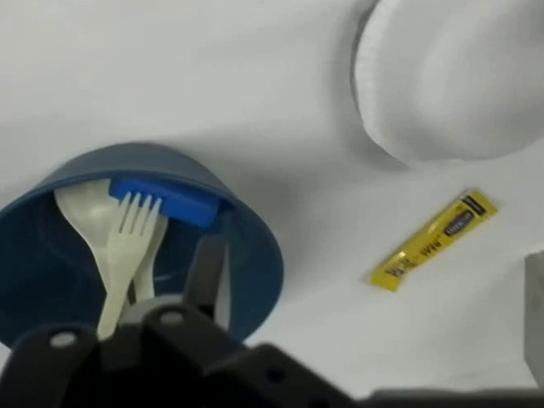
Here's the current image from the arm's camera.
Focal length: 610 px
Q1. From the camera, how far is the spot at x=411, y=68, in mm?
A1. 349

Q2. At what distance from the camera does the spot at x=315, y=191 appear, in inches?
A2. 16.8

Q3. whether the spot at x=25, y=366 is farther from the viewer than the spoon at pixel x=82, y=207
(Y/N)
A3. N

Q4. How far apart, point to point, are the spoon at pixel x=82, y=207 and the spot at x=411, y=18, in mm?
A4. 218

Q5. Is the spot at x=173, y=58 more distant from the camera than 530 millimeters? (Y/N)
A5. N

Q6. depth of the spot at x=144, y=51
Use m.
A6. 0.329

